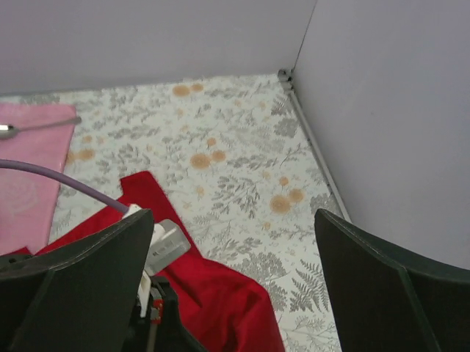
Q1. What's the lateral misalignment of the red cloth at 225,309 relative to the jaws? Use a full sentence.
A1. To line the gripper up with the red cloth at 225,309, it needs to move 13 millimeters left.

Q2. How far in front of the end effector tip, along its axis, is the red cloth at 225,309? Use a full sentence.
A2. Along where the gripper points, the separation between its tips and the red cloth at 225,309 is 45 millimeters.

